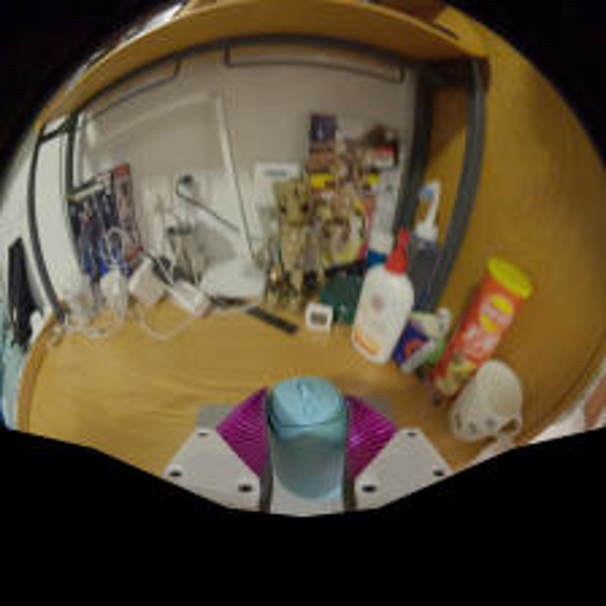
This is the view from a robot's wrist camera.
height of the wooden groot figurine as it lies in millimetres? 219 mm.
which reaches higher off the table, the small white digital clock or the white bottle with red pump The white bottle with red pump.
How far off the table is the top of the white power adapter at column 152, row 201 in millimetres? 208 mm.
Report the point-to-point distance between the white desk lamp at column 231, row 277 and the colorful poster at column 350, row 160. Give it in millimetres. 338 mm.
